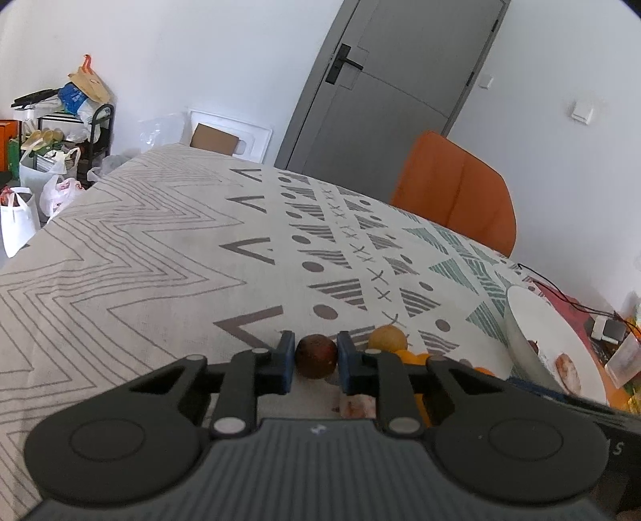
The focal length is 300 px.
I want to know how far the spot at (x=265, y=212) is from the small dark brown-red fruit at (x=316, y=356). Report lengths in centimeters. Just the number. 19.8
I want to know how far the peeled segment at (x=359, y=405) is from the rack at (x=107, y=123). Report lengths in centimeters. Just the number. 179.6
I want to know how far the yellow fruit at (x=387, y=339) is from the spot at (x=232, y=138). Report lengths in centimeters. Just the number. 149.9
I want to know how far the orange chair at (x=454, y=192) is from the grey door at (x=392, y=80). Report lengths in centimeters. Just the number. 99.1
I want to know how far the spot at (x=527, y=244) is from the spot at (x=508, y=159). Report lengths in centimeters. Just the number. 43.4
